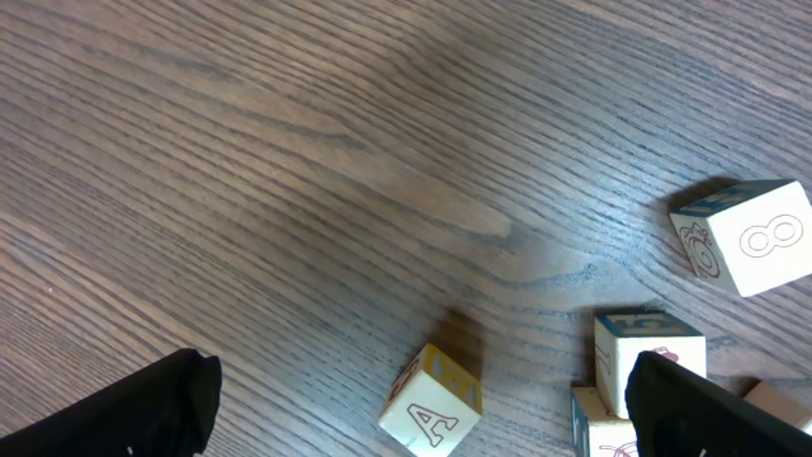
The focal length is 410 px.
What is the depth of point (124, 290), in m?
0.214
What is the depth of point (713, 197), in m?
0.159
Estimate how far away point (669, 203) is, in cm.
16.9
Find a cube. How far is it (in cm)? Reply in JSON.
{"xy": [742, 229], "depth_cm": 13.7}
